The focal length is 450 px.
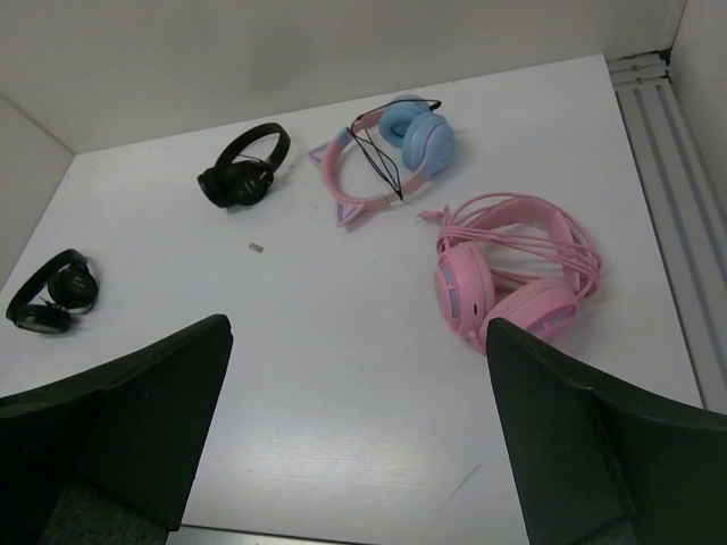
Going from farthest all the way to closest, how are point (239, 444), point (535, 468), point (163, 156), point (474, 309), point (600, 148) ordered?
point (163, 156) → point (600, 148) → point (239, 444) → point (474, 309) → point (535, 468)

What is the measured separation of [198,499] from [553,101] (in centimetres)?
74.2

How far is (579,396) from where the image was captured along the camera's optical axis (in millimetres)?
82

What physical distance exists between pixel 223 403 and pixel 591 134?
632 millimetres

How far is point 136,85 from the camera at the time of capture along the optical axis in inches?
32.58

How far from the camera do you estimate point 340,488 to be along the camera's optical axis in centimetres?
49.3

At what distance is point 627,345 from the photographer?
48.2 cm

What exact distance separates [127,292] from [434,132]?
1.834 feet

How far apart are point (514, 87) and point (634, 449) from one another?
0.757 metres

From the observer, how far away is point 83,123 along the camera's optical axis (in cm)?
92.4

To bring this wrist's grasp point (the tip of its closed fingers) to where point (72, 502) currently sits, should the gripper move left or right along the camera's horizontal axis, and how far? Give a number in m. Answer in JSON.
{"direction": "left", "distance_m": 0.044}

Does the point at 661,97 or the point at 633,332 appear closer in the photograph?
the point at 633,332

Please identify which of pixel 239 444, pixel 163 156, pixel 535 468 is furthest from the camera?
pixel 163 156

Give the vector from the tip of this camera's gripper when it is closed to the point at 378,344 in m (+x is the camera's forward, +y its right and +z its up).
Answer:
(0.417, 0.013, -0.076)

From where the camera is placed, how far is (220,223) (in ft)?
2.492

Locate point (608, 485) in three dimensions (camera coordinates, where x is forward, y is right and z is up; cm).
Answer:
(7.2, 3.8, -3.5)

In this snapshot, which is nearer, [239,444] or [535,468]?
[535,468]

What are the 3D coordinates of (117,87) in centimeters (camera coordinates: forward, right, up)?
(83.6, -48.5, 34.4)

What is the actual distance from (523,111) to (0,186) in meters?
0.980

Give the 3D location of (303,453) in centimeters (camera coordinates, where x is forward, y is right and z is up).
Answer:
(52.3, -8.2, -21.7)

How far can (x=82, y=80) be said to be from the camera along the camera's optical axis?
32.40 inches

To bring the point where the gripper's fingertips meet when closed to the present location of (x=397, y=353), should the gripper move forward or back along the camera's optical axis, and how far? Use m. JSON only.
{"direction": "forward", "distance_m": 0.404}

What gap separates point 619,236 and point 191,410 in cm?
56.0

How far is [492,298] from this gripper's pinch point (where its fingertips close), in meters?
0.336

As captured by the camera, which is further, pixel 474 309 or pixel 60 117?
pixel 60 117

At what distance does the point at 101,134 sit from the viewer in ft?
3.123

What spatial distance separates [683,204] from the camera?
553 millimetres
